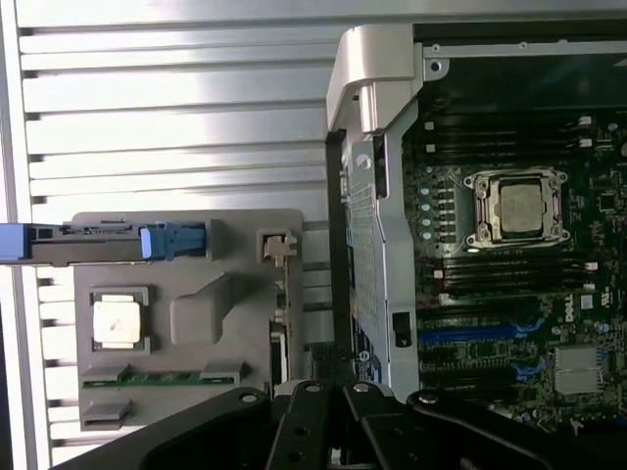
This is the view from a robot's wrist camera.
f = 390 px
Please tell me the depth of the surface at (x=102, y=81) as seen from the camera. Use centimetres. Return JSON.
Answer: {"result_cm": 37.1}
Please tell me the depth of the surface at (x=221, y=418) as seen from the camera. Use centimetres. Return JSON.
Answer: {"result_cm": 9.0}
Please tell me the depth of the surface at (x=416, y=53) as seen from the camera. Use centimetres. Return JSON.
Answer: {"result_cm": 21.0}
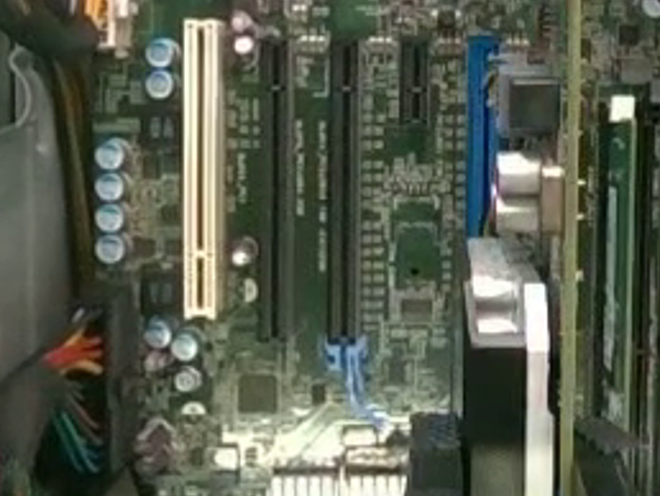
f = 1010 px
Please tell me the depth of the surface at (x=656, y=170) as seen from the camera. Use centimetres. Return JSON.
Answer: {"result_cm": 29.5}
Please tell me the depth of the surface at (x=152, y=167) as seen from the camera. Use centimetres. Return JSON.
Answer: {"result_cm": 30.6}
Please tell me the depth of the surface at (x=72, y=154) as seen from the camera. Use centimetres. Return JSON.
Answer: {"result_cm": 30.3}
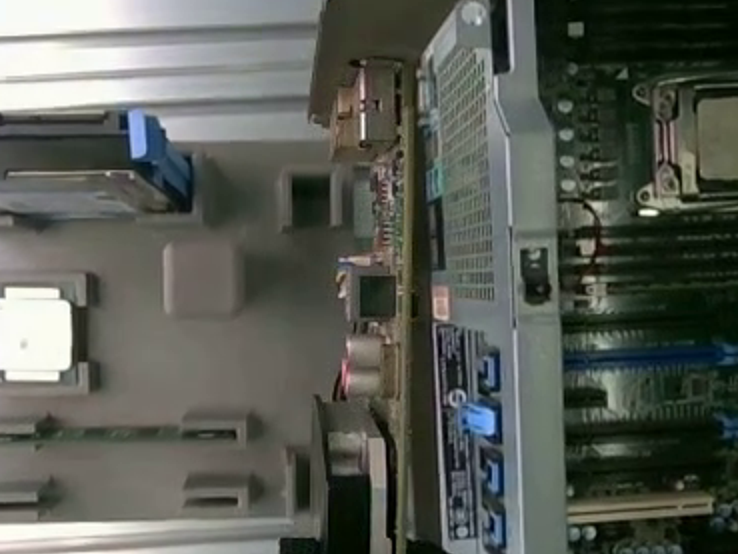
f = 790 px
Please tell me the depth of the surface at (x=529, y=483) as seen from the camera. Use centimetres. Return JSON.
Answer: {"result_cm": 28.0}
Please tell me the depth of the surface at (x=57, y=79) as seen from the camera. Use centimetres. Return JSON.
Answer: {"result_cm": 43.2}
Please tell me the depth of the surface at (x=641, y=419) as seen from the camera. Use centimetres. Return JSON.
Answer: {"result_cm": 44.0}
